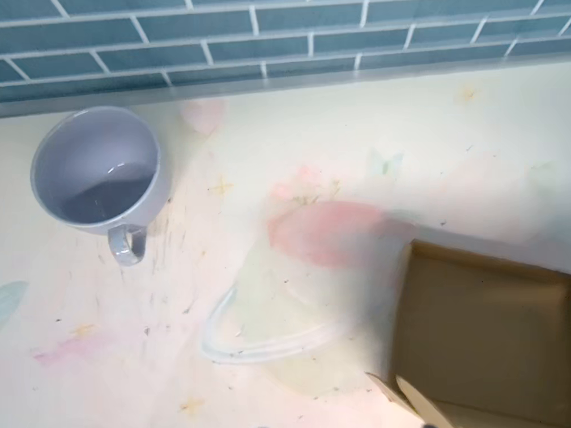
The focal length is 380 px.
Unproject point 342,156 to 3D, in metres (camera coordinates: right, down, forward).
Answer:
(0.071, -0.063, 0.456)

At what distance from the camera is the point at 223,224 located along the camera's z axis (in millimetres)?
446

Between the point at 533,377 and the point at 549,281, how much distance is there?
0.098m

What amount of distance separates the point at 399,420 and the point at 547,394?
0.156m

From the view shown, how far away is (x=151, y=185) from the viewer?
38.0 cm

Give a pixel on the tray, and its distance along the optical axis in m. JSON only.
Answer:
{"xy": [490, 341], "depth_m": 0.373}

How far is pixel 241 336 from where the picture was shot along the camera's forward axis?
408 millimetres

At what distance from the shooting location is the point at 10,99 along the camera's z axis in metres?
0.556

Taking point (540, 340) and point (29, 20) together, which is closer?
point (540, 340)

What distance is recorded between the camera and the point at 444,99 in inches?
18.32

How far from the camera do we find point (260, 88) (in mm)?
497

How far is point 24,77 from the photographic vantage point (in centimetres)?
52.2

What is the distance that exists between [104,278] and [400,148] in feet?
1.179

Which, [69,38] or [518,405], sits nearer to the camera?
[518,405]

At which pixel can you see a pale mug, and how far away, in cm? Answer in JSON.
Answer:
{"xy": [94, 170], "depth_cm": 45.9}

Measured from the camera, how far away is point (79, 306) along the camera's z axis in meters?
0.438

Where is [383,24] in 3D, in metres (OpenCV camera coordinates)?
(0.123, -0.217, 0.460)

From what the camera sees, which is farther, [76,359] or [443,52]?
[443,52]

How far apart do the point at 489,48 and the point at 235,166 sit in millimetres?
374
